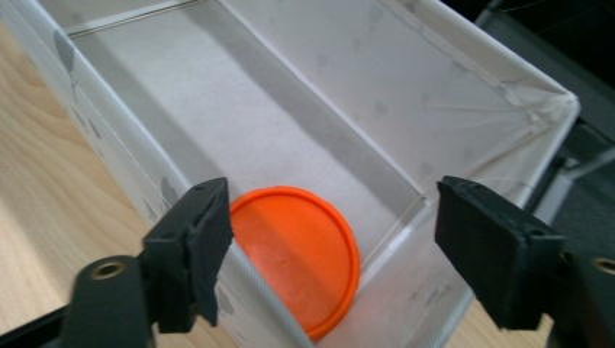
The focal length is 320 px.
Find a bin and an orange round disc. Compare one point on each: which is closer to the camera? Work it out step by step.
Bin: pixel (219, 94), depth ≈ 40.1 cm
Orange round disc: pixel (296, 254), depth ≈ 31.5 cm
Compare the depths: 31.5 < 40.1
Closer: orange round disc
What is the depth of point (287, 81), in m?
0.440
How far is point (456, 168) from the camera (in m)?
0.353
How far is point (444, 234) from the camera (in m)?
0.096
